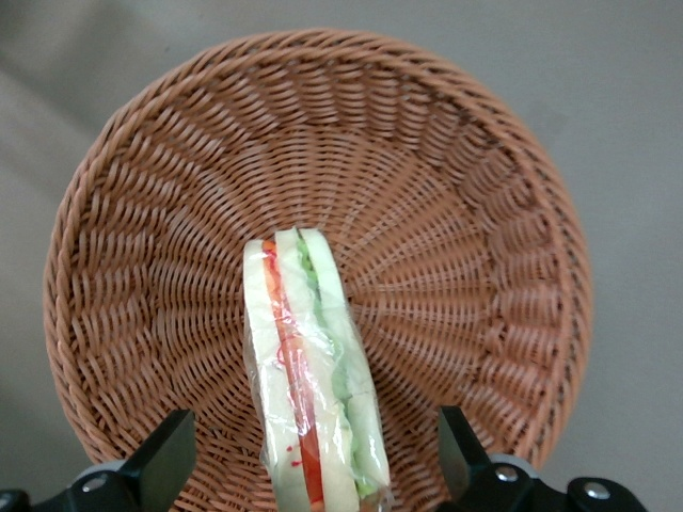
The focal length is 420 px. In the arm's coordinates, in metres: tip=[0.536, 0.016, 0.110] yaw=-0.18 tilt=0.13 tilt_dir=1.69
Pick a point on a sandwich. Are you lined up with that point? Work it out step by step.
Sandwich: at (310, 384)
Where the gripper would land: (316, 387)
Offset right in the picture ~ -0.002 m
Offset up in the picture ~ 0.001 m
Picture right, in the arm's axes = (cos(yaw), sin(yaw)) = (cos(-0.18), sin(-0.18)) = (0.984, -0.179)
Picture up, in the arm's axes = (-sin(yaw), cos(yaw)) = (0.179, 0.984)
Move = offset right * picture right + offset up * picture up = -0.002 * (0.984, -0.179) + 0.001 * (0.179, 0.984) = (-0.002, 0.001) m
New position = tip + move = (0.536, 0.016) + (-0.002, 0.001) = (0.534, 0.017) m
Length of the move = sqrt((-0.002)**2 + 0.001**2) = 0.002 m
Lined up (within 0.02 m)? 0.002 < 0.02, so yes
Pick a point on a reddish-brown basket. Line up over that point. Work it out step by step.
Reddish-brown basket: at (459, 180)
Where the gripper would land: (316, 387)
Offset right in the picture ~ 0.080 m
Offset up in the picture ~ 0.097 m
Picture right, in the arm's axes = (cos(yaw), sin(yaw)) = (cos(-0.18), sin(-0.18)) = (0.984, -0.179)
Picture up, in the arm's axes = (-sin(yaw), cos(yaw)) = (0.179, 0.984)
Move = offset right * picture right + offset up * picture up = 0.080 * (0.984, -0.179) + 0.097 * (0.179, 0.984) = (0.096, 0.081) m
New position = tip + move = (0.536, 0.016) + (0.096, 0.081) = (0.632, 0.097) m
Length of the move = sqrt(0.096**2 + 0.081**2) = 0.126 m
Lined up before moving (within 0.02 m)? 0.126 >= 0.02, so no
